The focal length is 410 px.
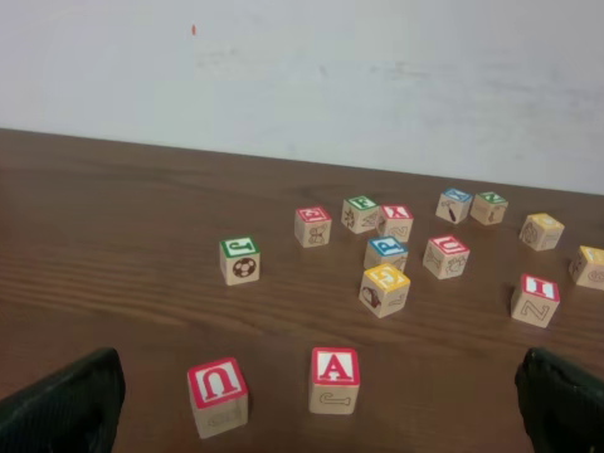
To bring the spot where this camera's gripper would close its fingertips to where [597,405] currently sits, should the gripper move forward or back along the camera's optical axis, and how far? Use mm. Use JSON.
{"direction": "back", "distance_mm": 30}

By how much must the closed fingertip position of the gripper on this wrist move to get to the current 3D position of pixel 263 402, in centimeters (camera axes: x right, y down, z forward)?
(-2.8, 8.3, 17.8)

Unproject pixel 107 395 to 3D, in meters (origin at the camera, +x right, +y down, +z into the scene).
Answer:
(-0.044, 0.038, 0.093)

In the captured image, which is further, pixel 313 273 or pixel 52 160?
pixel 52 160

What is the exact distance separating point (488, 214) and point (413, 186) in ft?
0.392

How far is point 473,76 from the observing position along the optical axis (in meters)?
0.540

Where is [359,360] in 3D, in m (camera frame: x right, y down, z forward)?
(0.043, 0.101, 0.308)

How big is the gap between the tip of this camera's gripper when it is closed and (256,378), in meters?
0.210

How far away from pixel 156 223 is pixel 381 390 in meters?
0.294

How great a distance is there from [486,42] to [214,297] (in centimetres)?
46.4

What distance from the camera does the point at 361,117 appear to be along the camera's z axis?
1.917 ft

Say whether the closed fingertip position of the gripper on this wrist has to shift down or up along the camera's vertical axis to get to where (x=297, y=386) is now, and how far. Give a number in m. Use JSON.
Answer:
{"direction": "down", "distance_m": 0.078}

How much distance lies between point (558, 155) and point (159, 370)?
23.41 inches

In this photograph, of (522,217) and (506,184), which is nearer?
(522,217)

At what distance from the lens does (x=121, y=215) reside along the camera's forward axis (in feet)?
1.498

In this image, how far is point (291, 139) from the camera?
610 mm

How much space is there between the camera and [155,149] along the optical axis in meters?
0.622

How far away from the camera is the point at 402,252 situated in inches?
14.95

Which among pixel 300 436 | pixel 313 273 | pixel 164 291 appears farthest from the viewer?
pixel 313 273

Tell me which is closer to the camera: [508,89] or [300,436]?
[300,436]

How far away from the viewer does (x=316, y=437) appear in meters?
0.254

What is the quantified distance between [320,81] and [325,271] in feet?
0.972

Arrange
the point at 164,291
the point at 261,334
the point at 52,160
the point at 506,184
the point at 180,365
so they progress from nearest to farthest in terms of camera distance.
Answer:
the point at 180,365 < the point at 261,334 < the point at 164,291 < the point at 52,160 < the point at 506,184

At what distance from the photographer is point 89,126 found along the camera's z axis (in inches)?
24.89

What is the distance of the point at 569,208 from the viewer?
554mm

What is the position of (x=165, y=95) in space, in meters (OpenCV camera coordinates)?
(-0.197, -0.190, 0.596)

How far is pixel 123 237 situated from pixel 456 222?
0.376 metres
